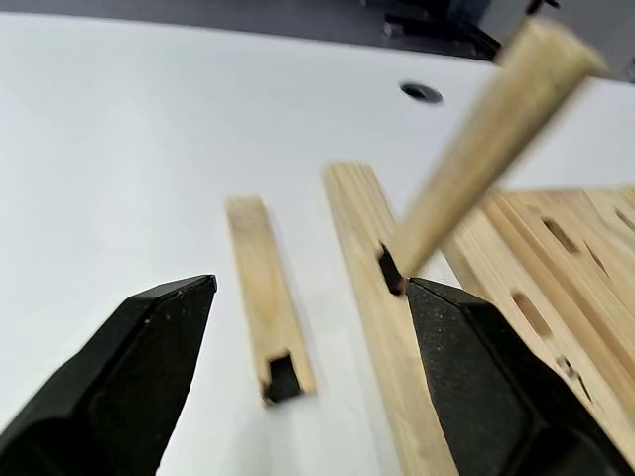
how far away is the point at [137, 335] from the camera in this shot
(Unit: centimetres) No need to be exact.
6

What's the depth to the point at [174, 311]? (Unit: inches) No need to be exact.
3

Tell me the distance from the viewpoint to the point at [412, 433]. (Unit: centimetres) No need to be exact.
14

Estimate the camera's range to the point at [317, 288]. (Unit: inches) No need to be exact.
7

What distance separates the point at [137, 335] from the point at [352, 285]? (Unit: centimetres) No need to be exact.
15

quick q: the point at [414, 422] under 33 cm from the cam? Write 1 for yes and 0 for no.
1

